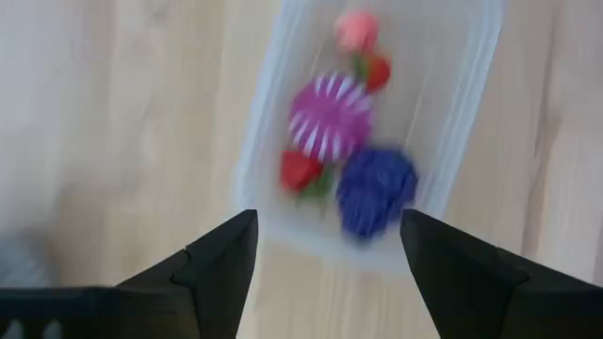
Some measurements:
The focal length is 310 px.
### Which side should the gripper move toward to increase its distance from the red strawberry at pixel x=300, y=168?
right

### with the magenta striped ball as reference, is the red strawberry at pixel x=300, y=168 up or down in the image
down

